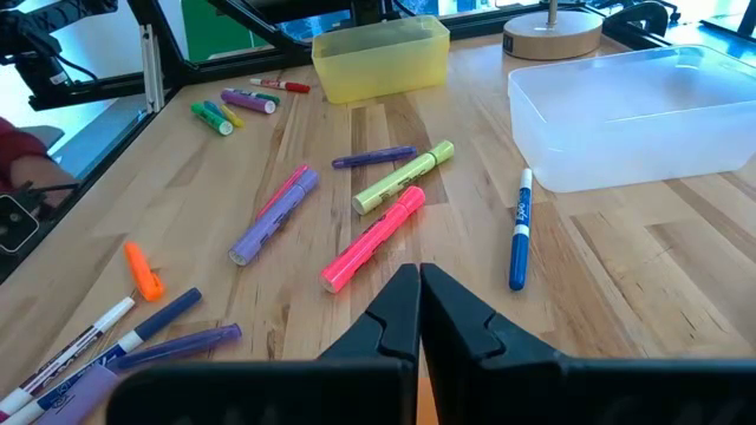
1. Starting at the purple marker at pixel (245, 249) and applying the offset to the blue-ended marker at pixel (517, 265) twice, on which side of the blue-ended marker at pixel (517, 265) do you land, right or left?
A) right
B) left
A
2. Which way, rightward or leftward in the camera's view, must the blue-ended marker at pixel (517, 265) be slid to knock into the purple marker at pixel (245, 249)?
A) leftward
B) rightward
A
